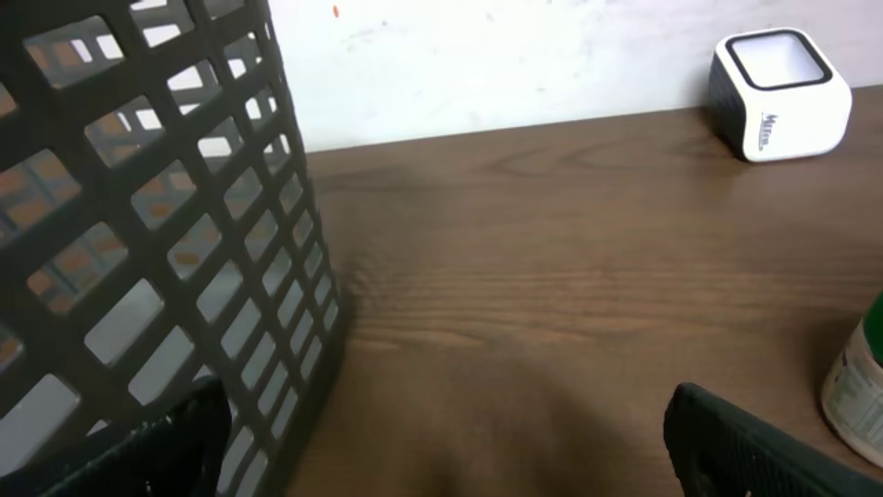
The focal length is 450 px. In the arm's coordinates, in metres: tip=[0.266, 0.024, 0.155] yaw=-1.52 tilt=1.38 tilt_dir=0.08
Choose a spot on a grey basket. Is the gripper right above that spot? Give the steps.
Grey basket: at (170, 285)
Going straight down, the gripper lands: below the image
Gap right in the image ≈ -0.094 m
Gap up in the image ≈ 0.057 m
Image right, in the arm's axes = (cos(yaw), sin(yaw)) = (cos(-1.52), sin(-1.52)) = (0.051, -0.999)
Image up, in the arm's axes = (-sin(yaw), cos(yaw)) = (0.999, 0.051)
Move = gap right × image right + gap up × image up = -0.094 × (0.051, -0.999) + 0.057 × (0.999, 0.051) = (0.052, 0.097) m
New position = tip + move = (0.266, 0.024) + (0.052, 0.097) = (0.318, 0.121) m
Distance to move = √(0.052² + 0.097²) = 0.110 m
Lined up (within 0.02 m)? 0.110 ≥ 0.02, so no
